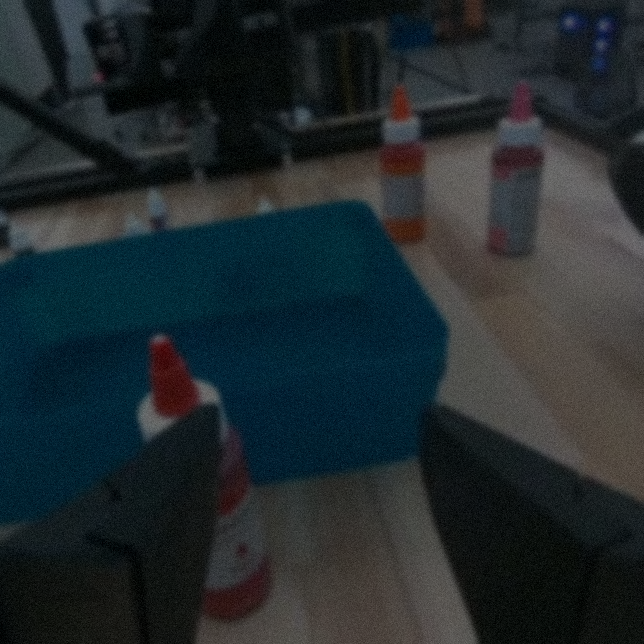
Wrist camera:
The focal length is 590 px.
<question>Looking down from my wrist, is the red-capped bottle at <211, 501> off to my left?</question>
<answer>yes</answer>
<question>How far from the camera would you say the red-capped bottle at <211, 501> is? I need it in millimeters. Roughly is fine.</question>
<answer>94 millimeters</answer>
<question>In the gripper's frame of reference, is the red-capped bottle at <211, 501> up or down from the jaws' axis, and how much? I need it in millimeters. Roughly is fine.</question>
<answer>4 millimeters down</answer>
